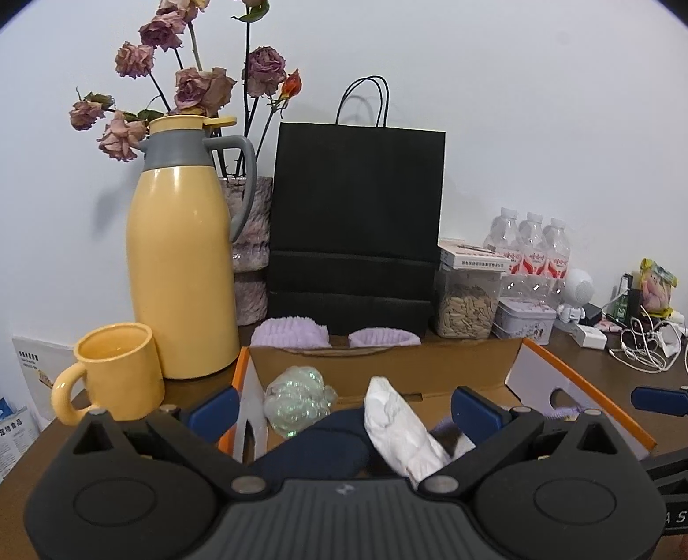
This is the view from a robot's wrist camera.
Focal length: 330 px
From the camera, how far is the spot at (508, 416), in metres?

About 0.094 metres.

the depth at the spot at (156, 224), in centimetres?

About 30.6 centimetres.

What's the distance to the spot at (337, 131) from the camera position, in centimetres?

About 45.0 centimetres.

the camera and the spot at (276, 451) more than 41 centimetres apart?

No.

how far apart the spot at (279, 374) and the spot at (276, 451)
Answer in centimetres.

About 11.8 centimetres.

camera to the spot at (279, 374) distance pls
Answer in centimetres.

About 31.0 centimetres.

